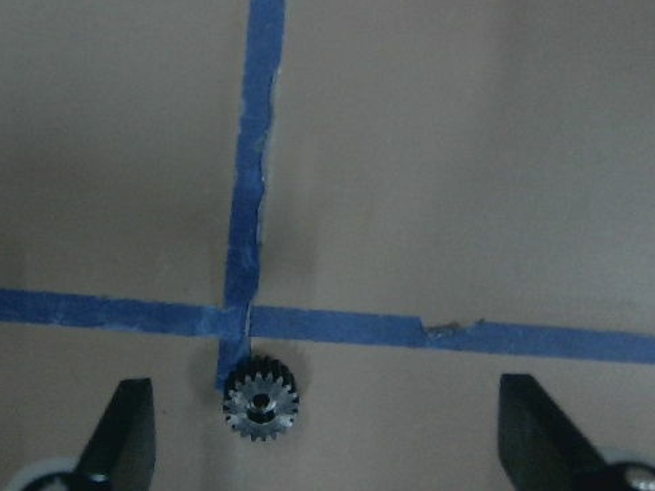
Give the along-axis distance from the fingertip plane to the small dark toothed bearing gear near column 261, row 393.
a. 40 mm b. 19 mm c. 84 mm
b. 19 mm
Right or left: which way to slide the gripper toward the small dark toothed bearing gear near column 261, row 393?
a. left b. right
a. left
